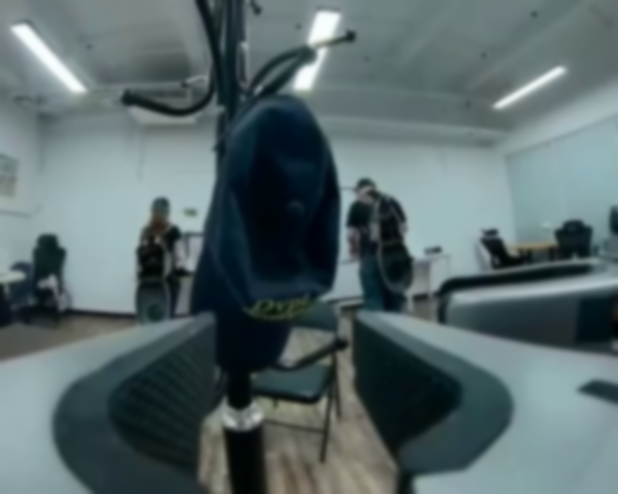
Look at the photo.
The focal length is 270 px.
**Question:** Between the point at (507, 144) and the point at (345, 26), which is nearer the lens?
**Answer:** point at (345, 26)

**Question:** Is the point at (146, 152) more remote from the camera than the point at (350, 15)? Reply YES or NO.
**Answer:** YES

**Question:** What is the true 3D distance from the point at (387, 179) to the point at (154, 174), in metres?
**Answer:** 3.46

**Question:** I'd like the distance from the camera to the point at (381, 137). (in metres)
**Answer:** 3.99

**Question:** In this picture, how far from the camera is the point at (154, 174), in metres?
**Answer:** 3.45

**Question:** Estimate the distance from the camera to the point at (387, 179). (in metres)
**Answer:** 4.04

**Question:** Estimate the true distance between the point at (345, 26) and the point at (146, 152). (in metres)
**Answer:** 3.21

